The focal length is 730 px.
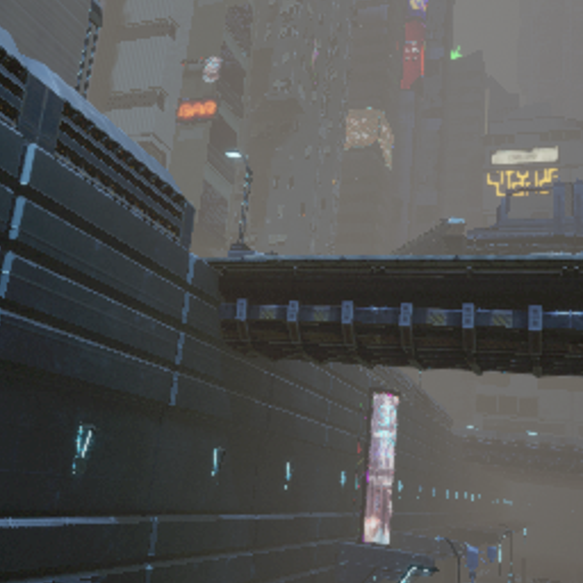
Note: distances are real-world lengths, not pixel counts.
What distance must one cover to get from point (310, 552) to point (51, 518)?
48.6 ft

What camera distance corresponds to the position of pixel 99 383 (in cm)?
1348

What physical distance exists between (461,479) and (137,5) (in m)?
47.4

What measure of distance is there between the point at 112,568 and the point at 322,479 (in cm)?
1414

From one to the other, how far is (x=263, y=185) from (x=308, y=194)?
8784 mm

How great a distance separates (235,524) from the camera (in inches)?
769

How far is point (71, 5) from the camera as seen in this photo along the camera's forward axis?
29962mm

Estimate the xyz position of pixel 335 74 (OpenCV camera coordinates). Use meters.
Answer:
(4.57, -23.94, 79.92)

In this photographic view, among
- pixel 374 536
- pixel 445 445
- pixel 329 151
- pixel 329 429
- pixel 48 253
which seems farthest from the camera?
pixel 329 151

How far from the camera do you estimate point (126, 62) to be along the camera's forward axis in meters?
55.4

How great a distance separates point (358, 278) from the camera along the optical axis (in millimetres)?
17041

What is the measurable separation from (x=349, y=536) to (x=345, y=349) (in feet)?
53.0

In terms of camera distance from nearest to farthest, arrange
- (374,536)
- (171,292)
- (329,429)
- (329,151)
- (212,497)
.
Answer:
(171,292)
(212,497)
(329,429)
(374,536)
(329,151)

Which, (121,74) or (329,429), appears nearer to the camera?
(329,429)

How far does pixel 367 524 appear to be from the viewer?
3321cm

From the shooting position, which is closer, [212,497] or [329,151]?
[212,497]

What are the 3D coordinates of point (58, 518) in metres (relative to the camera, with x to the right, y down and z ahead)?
(-4.17, 3.99, 12.68)

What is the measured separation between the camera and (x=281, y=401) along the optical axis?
893 inches

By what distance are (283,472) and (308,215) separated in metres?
48.0

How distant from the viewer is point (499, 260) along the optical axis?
16.0 m

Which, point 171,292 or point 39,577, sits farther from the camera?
point 171,292

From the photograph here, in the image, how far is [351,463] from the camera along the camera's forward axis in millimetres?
31389

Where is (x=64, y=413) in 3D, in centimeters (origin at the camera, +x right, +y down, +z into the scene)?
(-411, 218, 1285)
